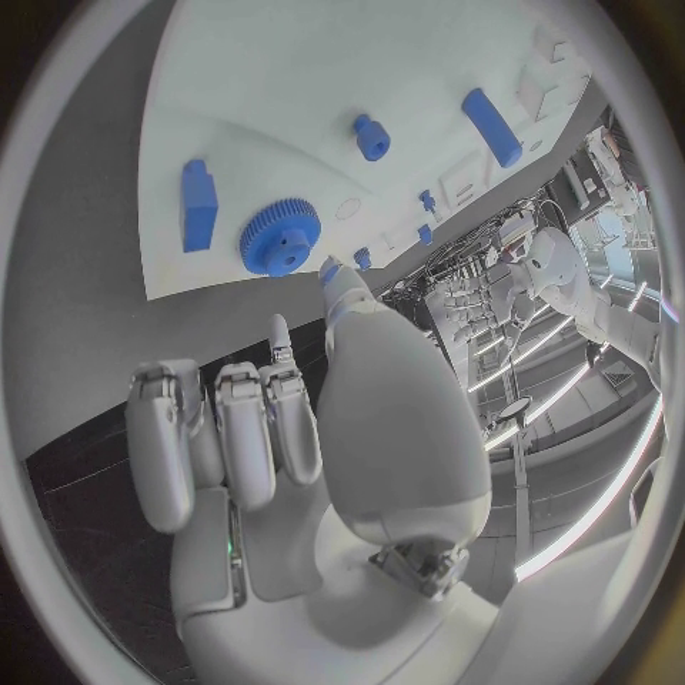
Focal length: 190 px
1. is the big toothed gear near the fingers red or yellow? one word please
blue
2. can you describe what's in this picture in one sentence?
a grey robot hand is reaching toward a pale surface with several blue parts on it, including a toothed gear, with cables and bright light strips off to the side.
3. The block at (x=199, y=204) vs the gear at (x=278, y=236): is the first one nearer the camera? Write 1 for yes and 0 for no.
1
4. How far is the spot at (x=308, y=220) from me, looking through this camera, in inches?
4.7 inches
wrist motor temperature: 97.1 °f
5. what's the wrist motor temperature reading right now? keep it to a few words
97.1 °f
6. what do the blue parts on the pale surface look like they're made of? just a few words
probably plastic
